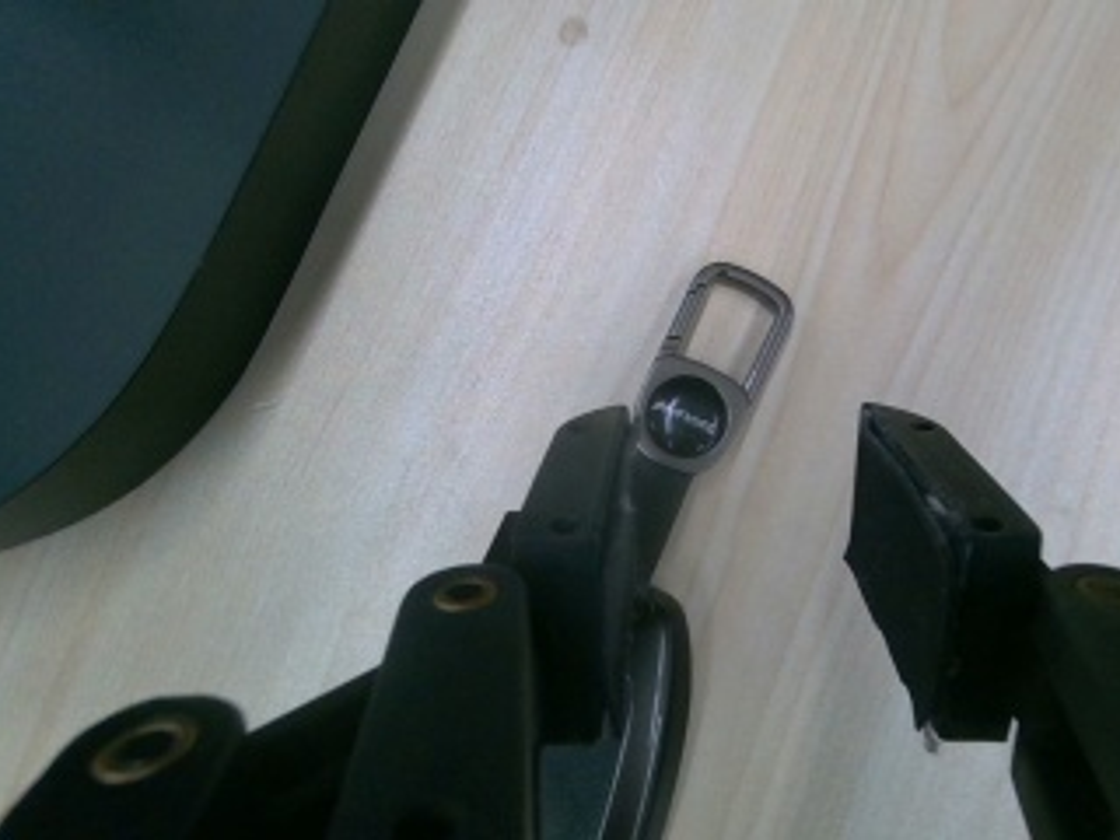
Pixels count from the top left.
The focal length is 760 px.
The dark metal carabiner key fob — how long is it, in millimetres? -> 43
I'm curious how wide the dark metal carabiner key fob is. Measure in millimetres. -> 21
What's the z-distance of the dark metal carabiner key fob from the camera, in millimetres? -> 148
